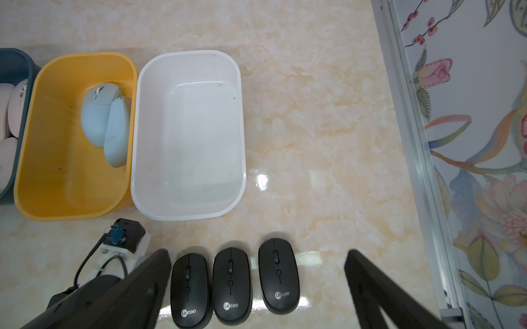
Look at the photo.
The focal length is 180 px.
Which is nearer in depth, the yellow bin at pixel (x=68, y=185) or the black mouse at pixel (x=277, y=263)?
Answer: In this photo, of the yellow bin at pixel (x=68, y=185) and the black mouse at pixel (x=277, y=263), the one closer to the camera is the black mouse.
